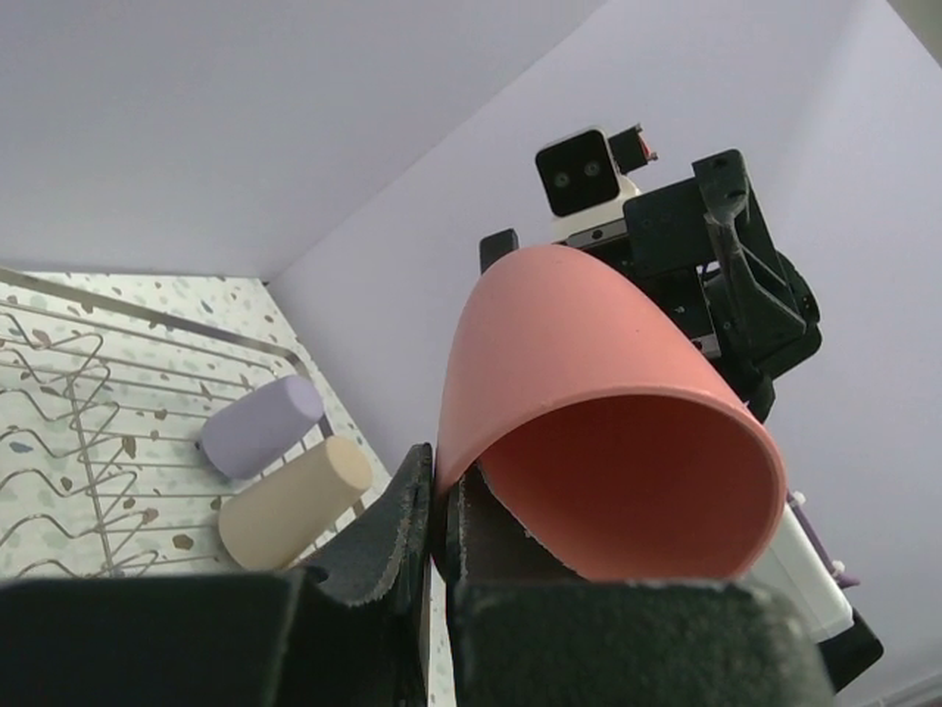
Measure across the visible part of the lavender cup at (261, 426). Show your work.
Real size: about 12.4 cm
Edge pixels: (210, 461), (316, 390)
Apparent size = sqrt((316 - 210)^2 + (461 - 390)^2) = 128 px
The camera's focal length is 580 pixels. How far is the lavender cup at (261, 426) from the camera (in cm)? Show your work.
Distance from the camera = focal length * real size / apparent size = 580 * 12.4 / 128 = 56.2 cm
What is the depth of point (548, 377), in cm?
11.2
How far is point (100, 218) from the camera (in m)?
0.555
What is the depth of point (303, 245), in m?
0.912
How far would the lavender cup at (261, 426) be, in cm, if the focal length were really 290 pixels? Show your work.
Distance from the camera = focal length * real size / apparent size = 290 * 12.4 / 128 = 28.1 cm
